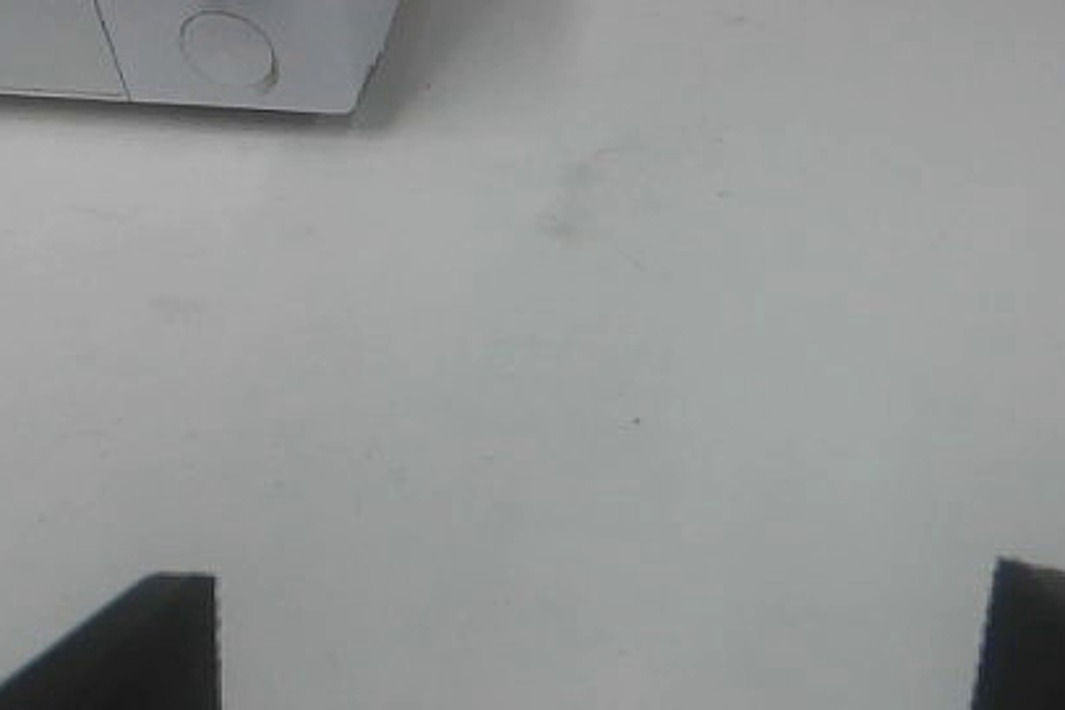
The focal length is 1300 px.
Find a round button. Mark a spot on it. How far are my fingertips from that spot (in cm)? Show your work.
Where the fingertips would meet: pixel (599, 663), depth ~ 12.0 cm
Round button: pixel (228, 50), depth ~ 50.1 cm
Ahead = object depth - fingertip depth = 50.1 - 12.0 = 38.1 cm
Right of the fingertips ~ -14.2 cm
Down from the fingertips ~ -13.6 cm
Straight-line distance = sqrt(ahead**2 + right**2 + down**2) = sqrt(38.1**2 + (-14.2)**2 + (-13.6)**2) = 42.9 cm
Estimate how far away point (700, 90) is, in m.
0.56
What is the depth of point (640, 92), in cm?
56.1
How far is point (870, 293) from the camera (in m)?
0.49
